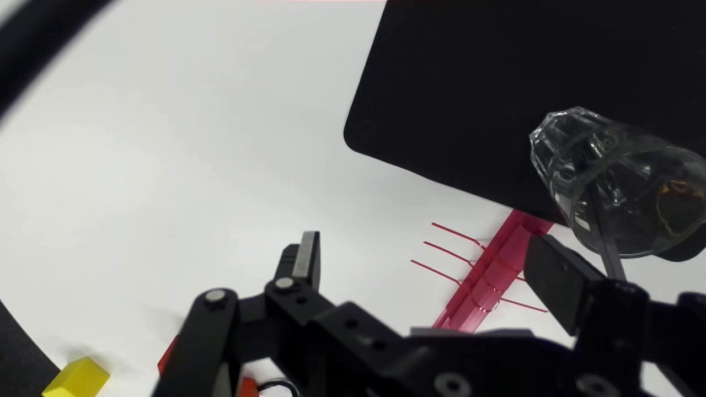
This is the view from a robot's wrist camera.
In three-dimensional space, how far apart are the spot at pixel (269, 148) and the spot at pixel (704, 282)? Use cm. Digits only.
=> 46.1
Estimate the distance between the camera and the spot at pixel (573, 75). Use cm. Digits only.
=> 30.8
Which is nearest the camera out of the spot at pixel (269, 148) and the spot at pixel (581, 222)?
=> spot at pixel (581, 222)
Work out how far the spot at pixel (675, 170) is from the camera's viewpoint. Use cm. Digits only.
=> 23.7
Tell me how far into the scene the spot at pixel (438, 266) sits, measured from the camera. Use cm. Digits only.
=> 41.6
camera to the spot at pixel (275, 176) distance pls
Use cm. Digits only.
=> 38.6
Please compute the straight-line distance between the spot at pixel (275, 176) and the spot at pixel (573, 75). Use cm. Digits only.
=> 28.1
